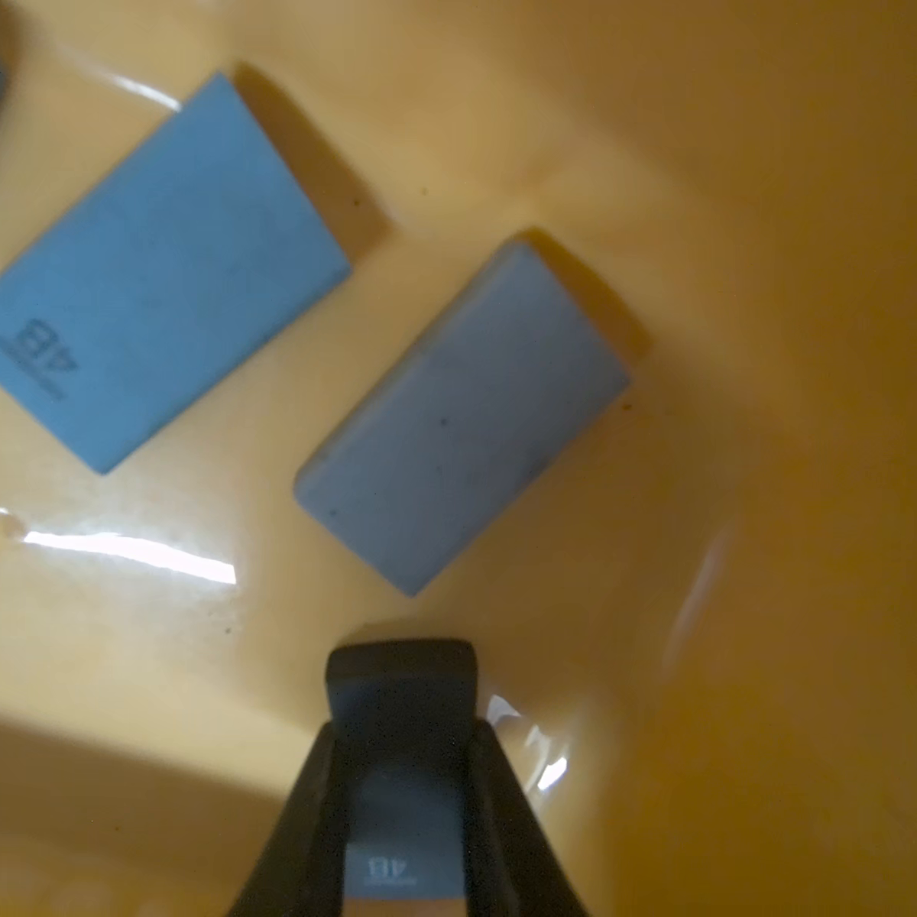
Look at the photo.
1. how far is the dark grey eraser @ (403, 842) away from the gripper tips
13 mm
